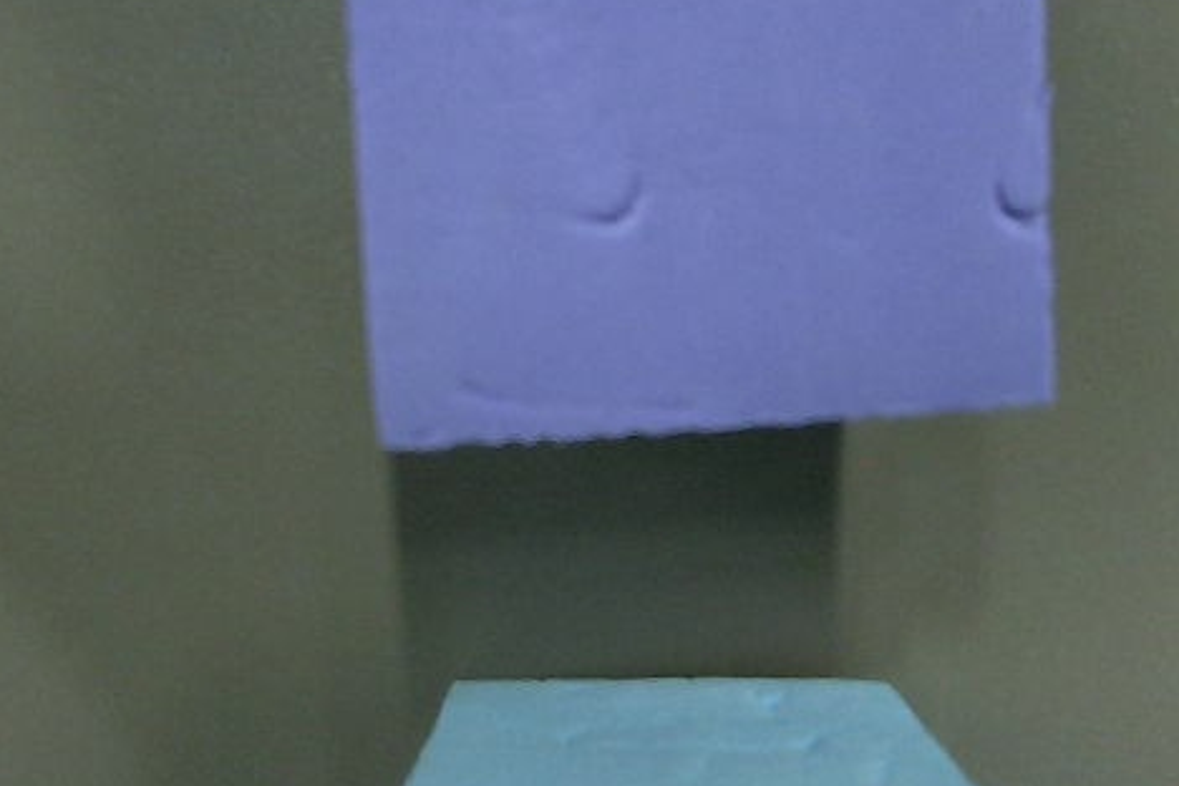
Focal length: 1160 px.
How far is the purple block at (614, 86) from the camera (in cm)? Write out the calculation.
Actual span ≈ 6.0 cm
Edge pixels: (356, 94), (1044, 74)
Apparent span = √((1044 - 356)² + (94 - 74)²) = 688 px
Distance = focal length · actual span / apparent span = 1160 · 6.0 / 688 = 10.1 cm
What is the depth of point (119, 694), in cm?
16.4
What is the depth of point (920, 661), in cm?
17.2
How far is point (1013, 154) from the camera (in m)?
0.103
